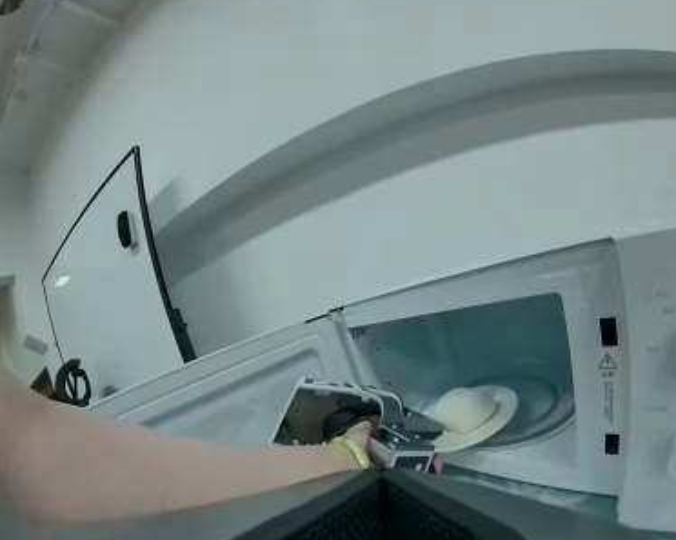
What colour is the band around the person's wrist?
The band around the wrist is yellow.
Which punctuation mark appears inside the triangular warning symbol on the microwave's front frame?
Exclamation
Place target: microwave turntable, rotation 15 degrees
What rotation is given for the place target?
15 degrees
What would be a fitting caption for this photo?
A hand-held gripper reaches a plate with a rounded white item on it at an open microwave.
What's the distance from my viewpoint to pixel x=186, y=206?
93.0 centimeters
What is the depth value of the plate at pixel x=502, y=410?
28.4 centimeters
